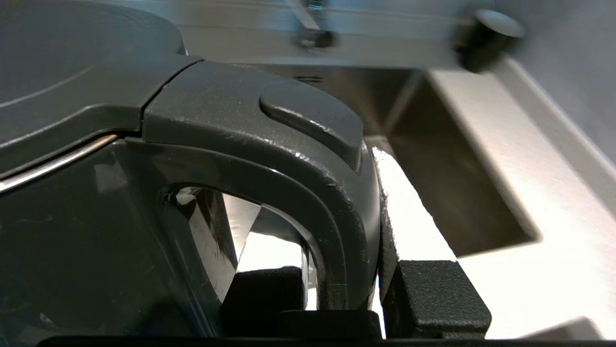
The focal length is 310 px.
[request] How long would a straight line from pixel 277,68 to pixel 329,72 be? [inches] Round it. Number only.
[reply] 4
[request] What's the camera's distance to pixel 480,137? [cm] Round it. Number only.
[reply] 55
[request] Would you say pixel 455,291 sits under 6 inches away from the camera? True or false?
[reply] True.
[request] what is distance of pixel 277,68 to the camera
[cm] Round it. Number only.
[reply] 57
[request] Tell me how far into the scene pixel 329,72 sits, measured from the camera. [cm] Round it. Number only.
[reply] 59
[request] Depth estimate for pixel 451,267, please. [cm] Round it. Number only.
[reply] 7
